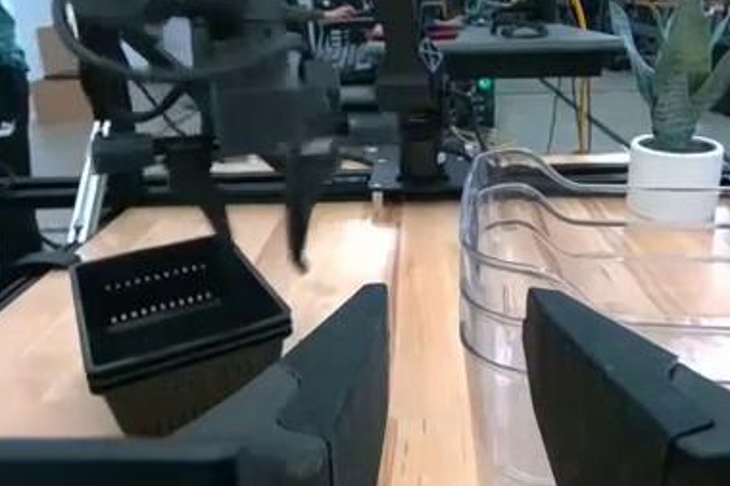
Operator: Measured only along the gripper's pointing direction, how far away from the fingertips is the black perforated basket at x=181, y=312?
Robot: About 27.2 cm.
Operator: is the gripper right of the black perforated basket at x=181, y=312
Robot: Yep.
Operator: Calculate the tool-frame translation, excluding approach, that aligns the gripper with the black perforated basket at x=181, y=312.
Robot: 16.3 cm to the left; 16.5 cm down.
